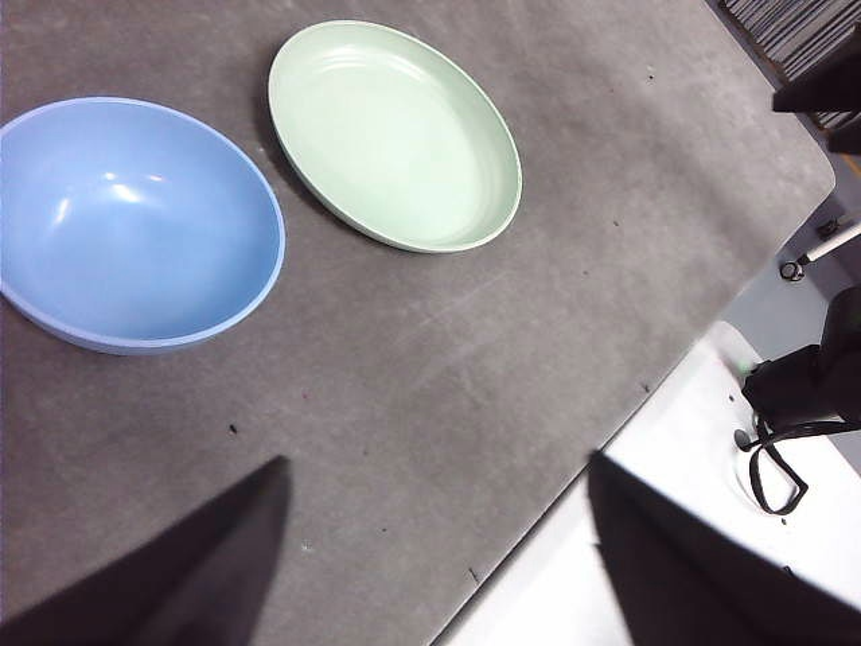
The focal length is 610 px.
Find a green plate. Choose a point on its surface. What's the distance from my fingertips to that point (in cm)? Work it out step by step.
Where the fingertips would meet: pixel (445, 470), depth ~ 12.3 cm
Green plate: pixel (394, 131), depth ~ 47.0 cm
Forward = object depth - fingertip depth = 47.0 - 12.3 = 34.7 cm
Right of the fingertips ~ -3.6 cm
Down from the fingertips ~ -17.8 cm
Straight-line distance = sqrt(forward**2 + right**2 + down**2) = sqrt(34.7**2 + (-3.6)**2 + (-17.8)**2) = 39.2 cm
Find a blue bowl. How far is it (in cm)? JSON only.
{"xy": [133, 222], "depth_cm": 33.4}
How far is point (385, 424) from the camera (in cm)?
36.7
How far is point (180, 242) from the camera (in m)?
0.34
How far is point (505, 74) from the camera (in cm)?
57.9
